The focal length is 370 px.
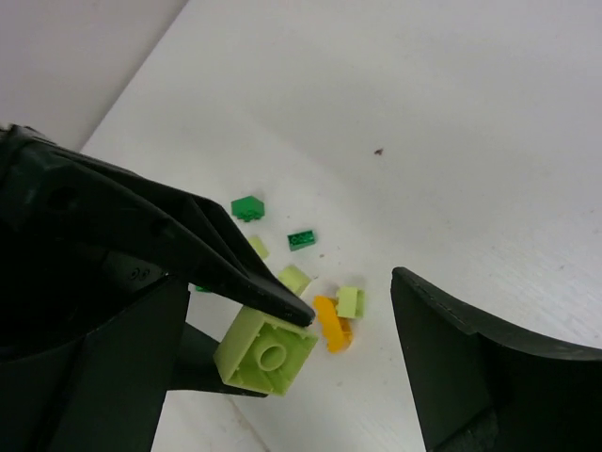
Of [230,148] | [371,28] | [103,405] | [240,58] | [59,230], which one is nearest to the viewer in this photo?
[103,405]

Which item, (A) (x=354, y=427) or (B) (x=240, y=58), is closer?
(A) (x=354, y=427)

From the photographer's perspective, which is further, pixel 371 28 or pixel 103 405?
pixel 371 28

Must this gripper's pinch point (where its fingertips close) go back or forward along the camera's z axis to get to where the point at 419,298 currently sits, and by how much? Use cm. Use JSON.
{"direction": "back", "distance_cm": 3.6}

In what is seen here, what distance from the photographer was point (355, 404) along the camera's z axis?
38.9 cm

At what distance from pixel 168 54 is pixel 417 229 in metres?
0.546

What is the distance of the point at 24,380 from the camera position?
6.1 cm

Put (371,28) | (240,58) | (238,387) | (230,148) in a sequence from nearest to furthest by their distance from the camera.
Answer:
1. (238,387)
2. (371,28)
3. (230,148)
4. (240,58)

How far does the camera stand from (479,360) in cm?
7.6

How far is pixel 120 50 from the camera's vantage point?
0.667 metres

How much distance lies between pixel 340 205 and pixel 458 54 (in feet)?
0.736

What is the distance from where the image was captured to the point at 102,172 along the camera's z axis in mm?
121

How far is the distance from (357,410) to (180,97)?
1.772 ft

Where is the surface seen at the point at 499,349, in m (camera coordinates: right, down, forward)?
(0.037, 0.023, 0.070)

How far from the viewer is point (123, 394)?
94mm

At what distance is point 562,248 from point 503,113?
153mm

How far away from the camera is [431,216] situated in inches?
15.81

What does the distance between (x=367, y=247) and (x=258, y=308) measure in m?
0.288

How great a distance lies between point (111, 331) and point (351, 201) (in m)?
0.376

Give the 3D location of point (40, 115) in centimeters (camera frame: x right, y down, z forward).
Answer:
(-45.9, -19.8, 64.3)

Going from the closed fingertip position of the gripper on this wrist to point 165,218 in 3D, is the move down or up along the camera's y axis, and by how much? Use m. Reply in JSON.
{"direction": "up", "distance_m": 0.023}

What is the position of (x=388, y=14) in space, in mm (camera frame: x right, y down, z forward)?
(114, -282, 486)

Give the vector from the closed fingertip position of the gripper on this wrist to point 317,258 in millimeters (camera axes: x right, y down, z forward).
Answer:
(23, 17, 297)

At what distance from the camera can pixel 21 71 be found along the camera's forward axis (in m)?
0.588

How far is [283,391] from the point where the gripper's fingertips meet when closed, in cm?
5.6

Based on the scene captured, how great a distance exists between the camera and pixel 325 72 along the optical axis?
505mm
